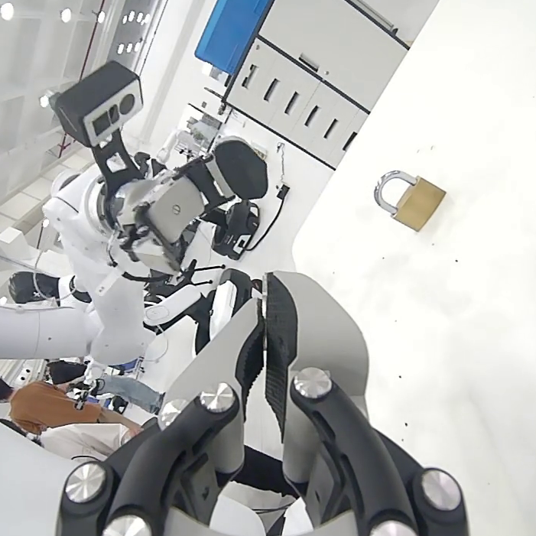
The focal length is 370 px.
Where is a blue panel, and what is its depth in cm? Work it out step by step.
Pixel: (233, 26)
Edges: (213, 10), (254, 29)
Span in pixels = √((254 − 213)² + (29 − 10)²) = 45 px
Actual span ≈ 21.3 cm
Distance from the camera = focal length × actual span / span in pixels = 370 × 21.3 / 45 = 175.1 cm
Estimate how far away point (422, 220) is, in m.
0.346
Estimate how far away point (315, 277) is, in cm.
53.5
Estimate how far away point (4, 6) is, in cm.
346.8
